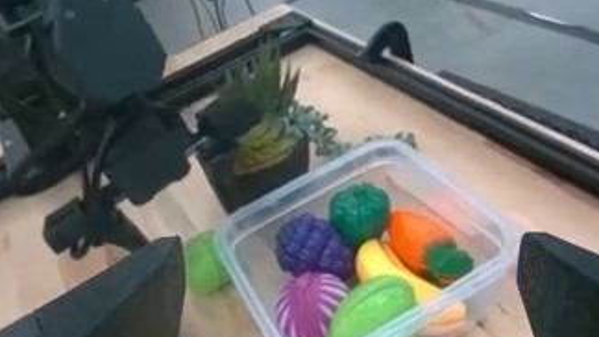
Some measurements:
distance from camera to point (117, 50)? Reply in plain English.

Point (117, 50) sits 36.1 cm from the camera.

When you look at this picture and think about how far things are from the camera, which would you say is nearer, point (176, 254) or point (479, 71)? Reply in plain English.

Checking point (176, 254) against point (479, 71), the one with less depth is point (176, 254).

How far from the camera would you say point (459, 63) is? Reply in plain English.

The camera sees point (459, 63) at a depth of 241.0 cm.

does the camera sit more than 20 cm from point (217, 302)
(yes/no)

yes

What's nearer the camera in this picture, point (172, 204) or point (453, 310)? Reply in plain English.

In the comparison between point (172, 204) and point (453, 310), the closer to the camera is point (453, 310).

